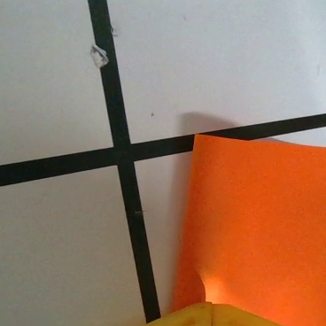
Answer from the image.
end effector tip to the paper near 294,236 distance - 4 cm.
